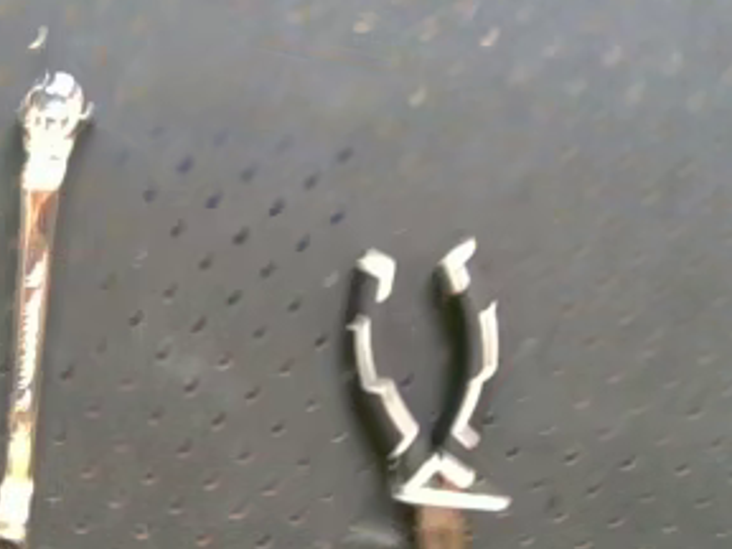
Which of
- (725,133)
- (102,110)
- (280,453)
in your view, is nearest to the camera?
(102,110)

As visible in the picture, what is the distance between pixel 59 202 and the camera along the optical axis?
0.916 ft

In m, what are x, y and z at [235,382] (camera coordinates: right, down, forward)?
(-0.049, 0.040, 0.302)

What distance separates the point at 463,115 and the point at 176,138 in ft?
0.34

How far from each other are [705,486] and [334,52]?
0.22 m

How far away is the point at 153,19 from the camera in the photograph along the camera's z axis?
0.28m

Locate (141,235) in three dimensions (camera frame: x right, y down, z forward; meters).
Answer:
(-0.081, -0.014, 0.289)

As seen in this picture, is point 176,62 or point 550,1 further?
point 550,1

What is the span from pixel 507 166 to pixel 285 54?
90 millimetres

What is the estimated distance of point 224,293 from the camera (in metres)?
0.30

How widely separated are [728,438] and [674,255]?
0.08m

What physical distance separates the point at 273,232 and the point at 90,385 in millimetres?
87

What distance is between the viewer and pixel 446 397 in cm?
32.0

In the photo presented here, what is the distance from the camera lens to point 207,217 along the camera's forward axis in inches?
11.56

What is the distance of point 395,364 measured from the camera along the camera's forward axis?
1.027ft

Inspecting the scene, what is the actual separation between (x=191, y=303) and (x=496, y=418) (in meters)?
0.12

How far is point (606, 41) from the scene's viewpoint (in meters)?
0.32

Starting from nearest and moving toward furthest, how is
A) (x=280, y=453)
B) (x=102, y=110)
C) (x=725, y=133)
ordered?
(x=102, y=110) → (x=280, y=453) → (x=725, y=133)

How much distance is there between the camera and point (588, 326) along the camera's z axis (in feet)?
1.09

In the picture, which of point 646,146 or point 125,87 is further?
point 646,146

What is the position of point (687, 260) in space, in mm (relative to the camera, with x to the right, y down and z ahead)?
(118, -4, 338)

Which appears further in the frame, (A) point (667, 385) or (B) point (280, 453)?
(A) point (667, 385)

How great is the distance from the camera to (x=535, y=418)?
330mm
